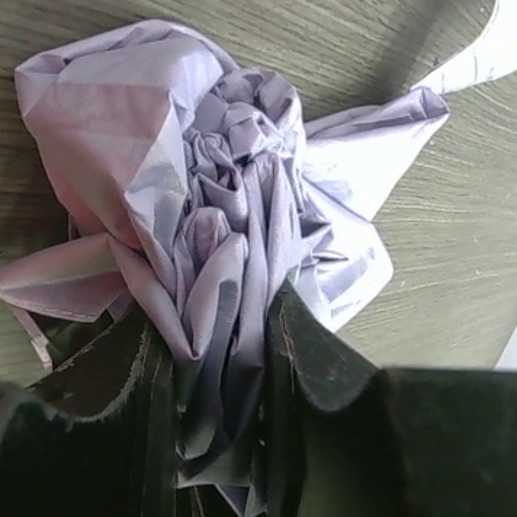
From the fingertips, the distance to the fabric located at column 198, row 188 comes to 4.3 centimeters.
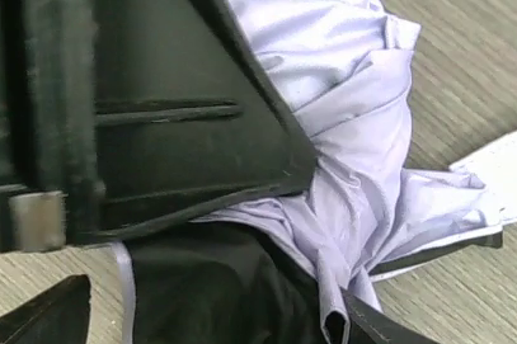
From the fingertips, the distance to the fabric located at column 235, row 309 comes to 2.3 centimeters.
